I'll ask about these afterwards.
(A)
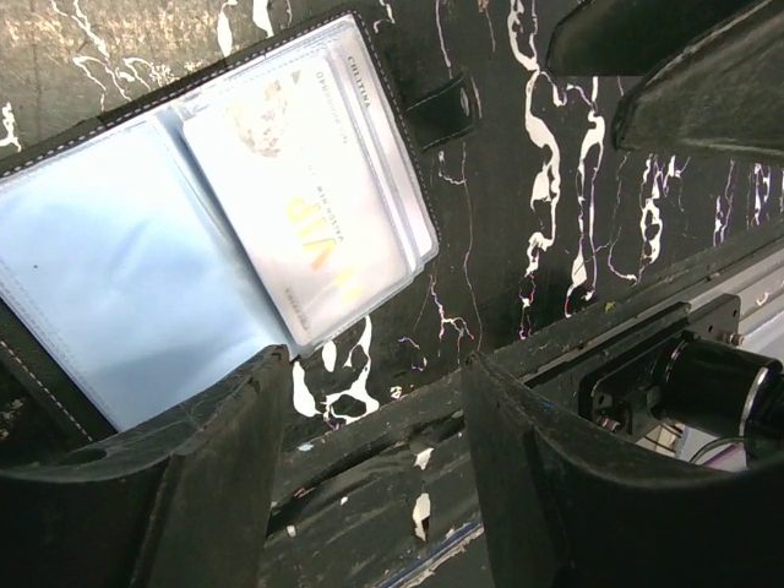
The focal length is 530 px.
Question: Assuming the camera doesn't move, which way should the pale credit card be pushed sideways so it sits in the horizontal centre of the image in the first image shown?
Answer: Right.

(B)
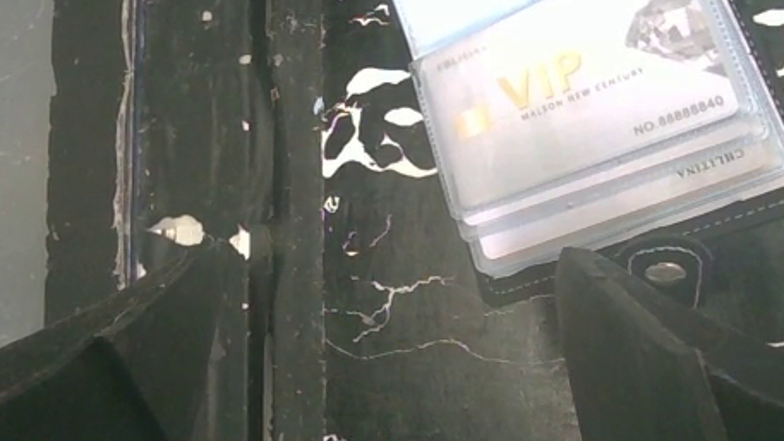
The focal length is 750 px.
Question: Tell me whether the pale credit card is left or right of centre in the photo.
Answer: Right.

